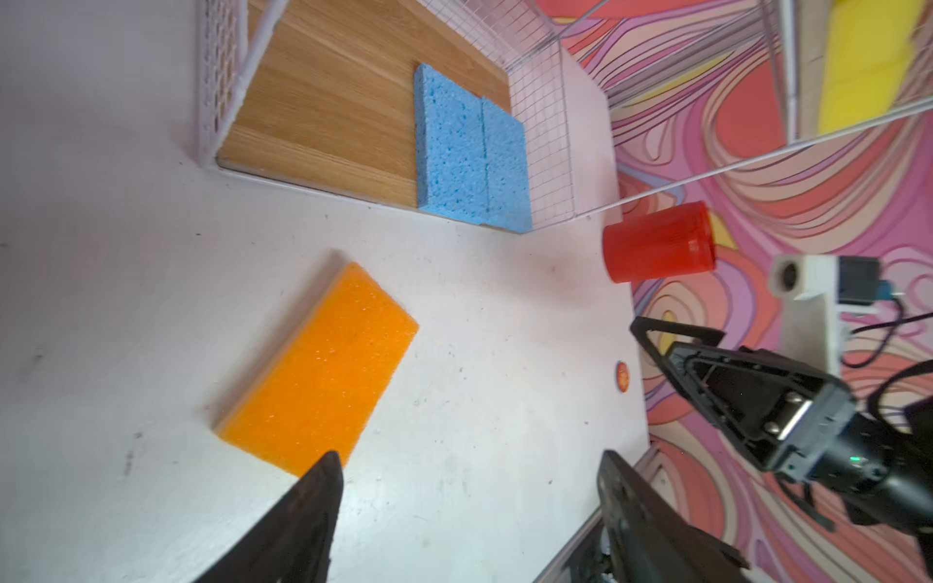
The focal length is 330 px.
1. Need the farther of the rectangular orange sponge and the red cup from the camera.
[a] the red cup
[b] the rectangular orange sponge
a
